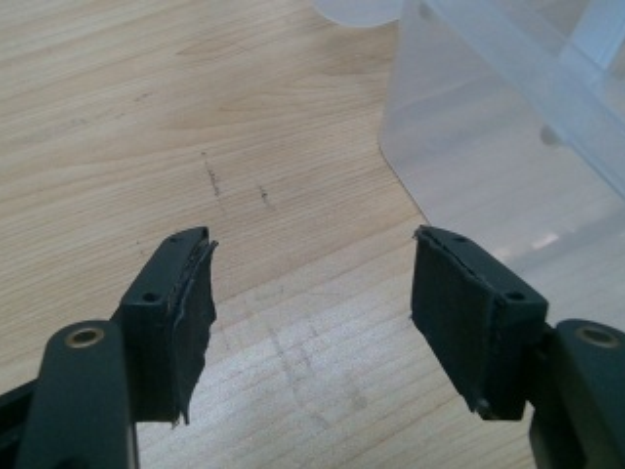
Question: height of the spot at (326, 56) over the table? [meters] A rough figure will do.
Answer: 0.00

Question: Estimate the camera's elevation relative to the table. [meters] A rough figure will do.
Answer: 0.18

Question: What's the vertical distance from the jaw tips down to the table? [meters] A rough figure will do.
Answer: 0.07

